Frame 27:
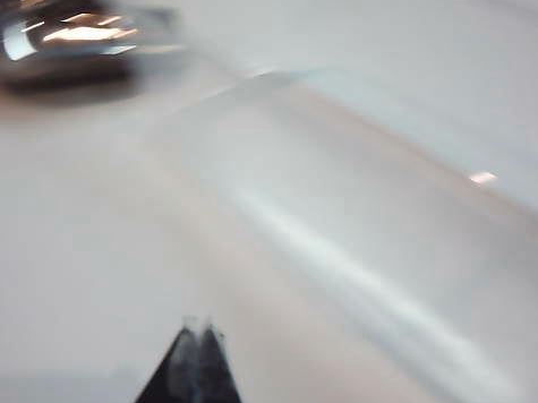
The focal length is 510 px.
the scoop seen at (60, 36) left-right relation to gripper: left
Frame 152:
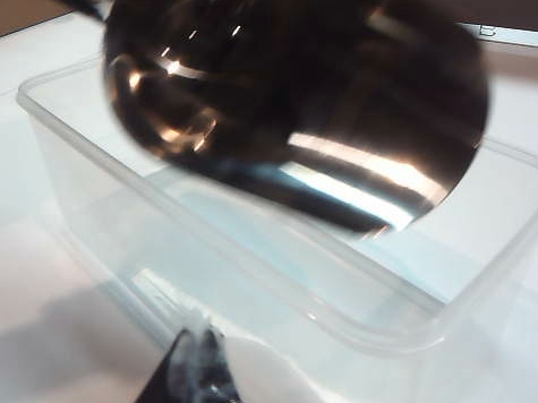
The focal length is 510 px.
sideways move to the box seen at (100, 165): left by 61 mm
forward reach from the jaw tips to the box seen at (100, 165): 148 mm
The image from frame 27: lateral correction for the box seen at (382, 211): right
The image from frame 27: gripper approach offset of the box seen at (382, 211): 159 mm
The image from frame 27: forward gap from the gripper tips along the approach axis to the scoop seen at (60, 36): 304 mm
